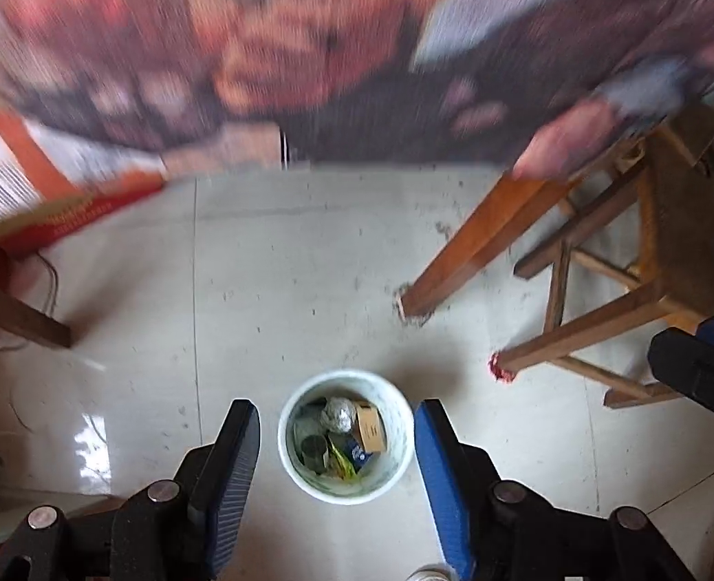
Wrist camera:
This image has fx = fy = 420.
Guess how far pixel (402,546) is from the lens. [cm] Answer: 64.5 cm
How much farther from the viewer is pixel (619,438) than pixel (270,538) in cm? Answer: 16.1 cm
How far is pixel (501,259) from me, looking through this camera in cm? Answer: 85.8 cm
depth of pixel (580,3)
[cm] Answer: 13.0 cm
camera to pixel (607,288) distance pls
[cm] Answer: 89.0 cm
How far away from the viewer does pixel (208,473) sit in cm? Answer: 8.1 cm
